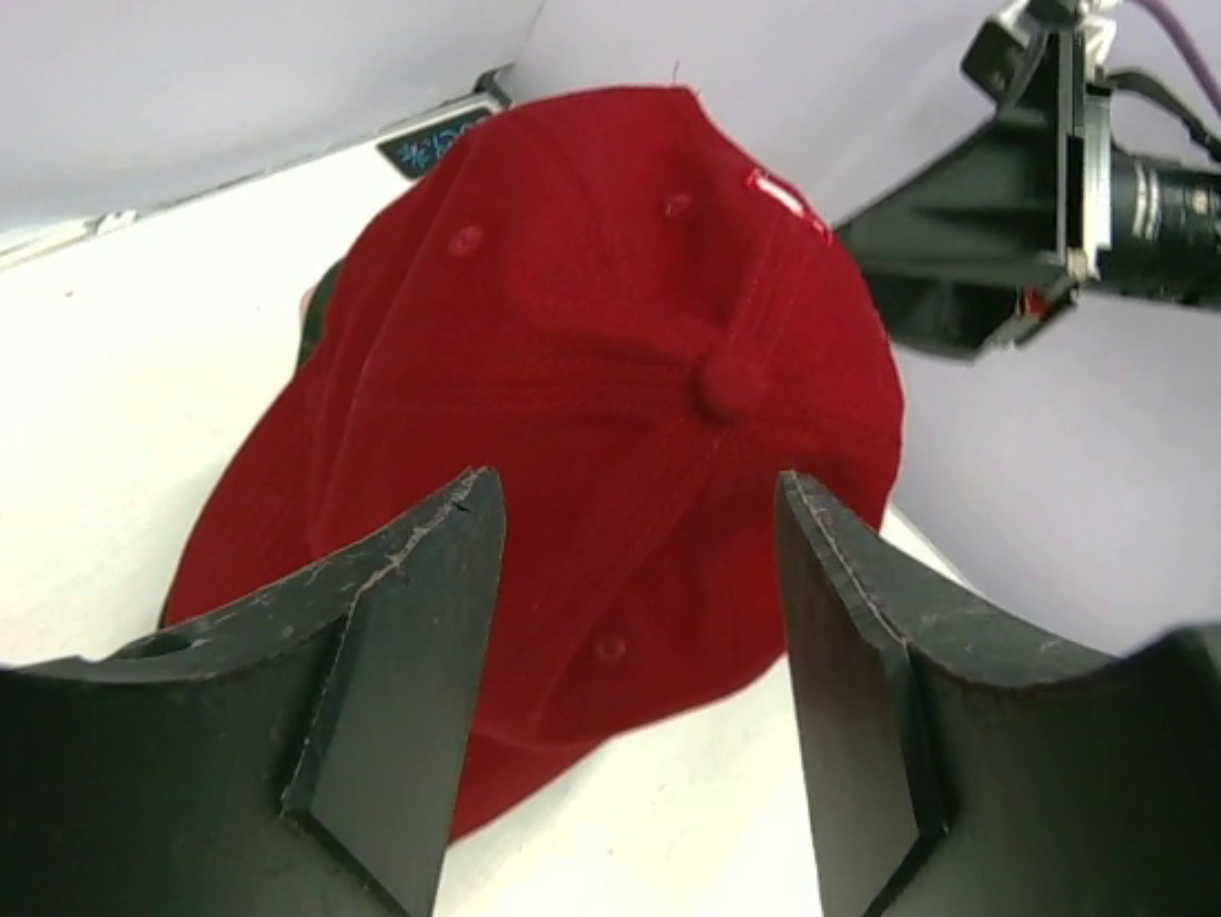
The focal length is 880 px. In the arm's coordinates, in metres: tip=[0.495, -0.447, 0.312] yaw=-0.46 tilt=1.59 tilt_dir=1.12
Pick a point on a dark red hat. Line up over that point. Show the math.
Dark red hat: at (602, 311)
Spot straight below the gripper: (288, 845)
Error right in the image ≈ -0.002 m
Error up in the image ≈ 0.056 m
Image right, in the arm's axes = (cos(yaw), sin(yaw)) = (cos(-0.46), sin(-0.46)) = (0.896, -0.444)
Image up, in the arm's axes = (-sin(yaw), cos(yaw)) = (0.444, 0.896)
Move = error right · image right + error up · image up = -0.002 · (0.896, -0.444) + 0.056 · (0.444, 0.896) = (0.023, 0.051) m
Target = tip + move = (0.495, -0.447) + (0.023, 0.051) = (0.518, -0.396) m
Distance to move = √(0.023² + 0.051²) = 0.056 m
Lined up to begin with (within 0.02 m)? 0.056 ≥ 0.02, so no
